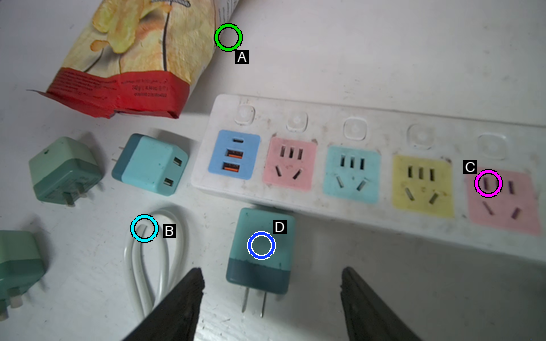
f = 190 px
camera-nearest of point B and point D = point D
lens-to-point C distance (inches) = 4.6
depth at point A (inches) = 8.9
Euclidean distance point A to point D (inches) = 8.7
